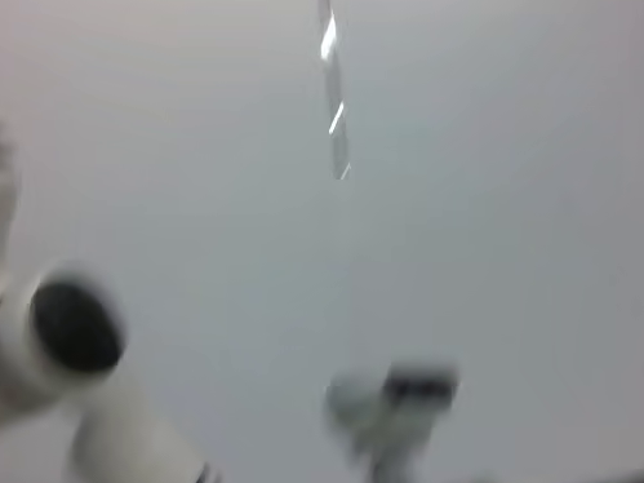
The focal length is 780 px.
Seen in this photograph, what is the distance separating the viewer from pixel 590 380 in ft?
2.80

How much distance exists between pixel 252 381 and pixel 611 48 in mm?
539

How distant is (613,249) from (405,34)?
33.8 cm

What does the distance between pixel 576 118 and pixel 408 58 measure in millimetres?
200

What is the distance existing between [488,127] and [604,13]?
0.594ft

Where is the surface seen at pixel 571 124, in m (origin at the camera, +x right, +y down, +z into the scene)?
(0.280, -0.131, 0.869)

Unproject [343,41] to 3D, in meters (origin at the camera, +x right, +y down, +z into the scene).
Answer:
(0.025, -0.225, 0.883)

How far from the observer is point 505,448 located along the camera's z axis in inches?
32.84

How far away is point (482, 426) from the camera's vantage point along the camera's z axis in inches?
32.89

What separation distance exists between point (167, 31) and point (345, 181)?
256 millimetres

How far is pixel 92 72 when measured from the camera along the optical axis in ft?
2.81

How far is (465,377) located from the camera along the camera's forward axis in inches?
33.13

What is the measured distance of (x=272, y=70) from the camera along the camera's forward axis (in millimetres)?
875

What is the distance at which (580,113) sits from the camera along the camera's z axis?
34.31 inches

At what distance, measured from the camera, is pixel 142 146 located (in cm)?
84.8

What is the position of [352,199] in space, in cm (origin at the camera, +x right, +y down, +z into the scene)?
(3.4, -4.6, 85.8)

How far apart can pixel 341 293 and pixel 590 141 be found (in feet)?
1.08

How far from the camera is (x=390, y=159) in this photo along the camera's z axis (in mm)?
867
